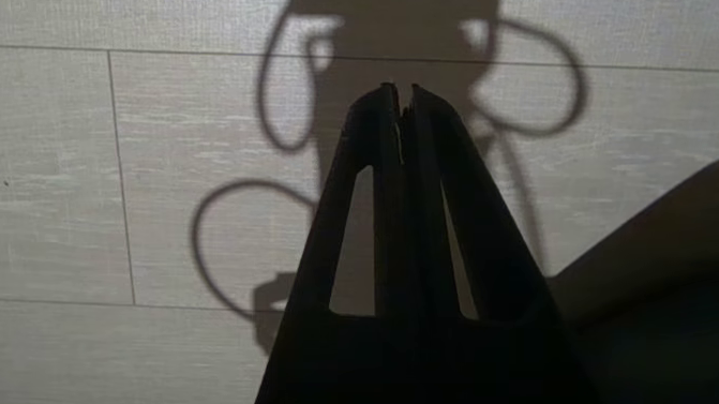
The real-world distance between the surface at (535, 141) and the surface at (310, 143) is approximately 150 mm.
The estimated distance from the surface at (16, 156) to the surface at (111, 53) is 106 mm.
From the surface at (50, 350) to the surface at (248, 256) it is 184 mm.
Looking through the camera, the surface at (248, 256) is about 503 mm away.
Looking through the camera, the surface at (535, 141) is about 464 mm away.
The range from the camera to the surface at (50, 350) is 545 mm.
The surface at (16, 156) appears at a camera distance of 466 mm.
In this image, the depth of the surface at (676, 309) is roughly 491 mm.
